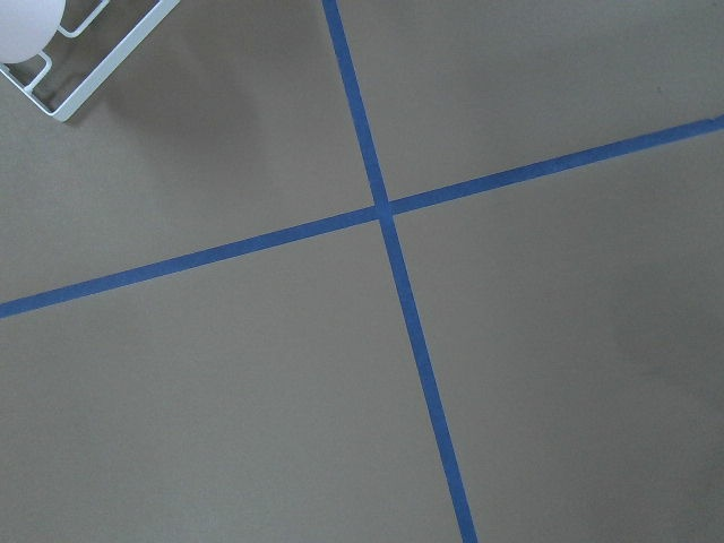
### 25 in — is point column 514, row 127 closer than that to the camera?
yes

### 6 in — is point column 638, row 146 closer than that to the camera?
no

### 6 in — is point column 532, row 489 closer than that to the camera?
no

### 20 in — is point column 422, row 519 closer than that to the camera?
yes

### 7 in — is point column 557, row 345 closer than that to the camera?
no

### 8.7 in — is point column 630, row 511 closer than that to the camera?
no

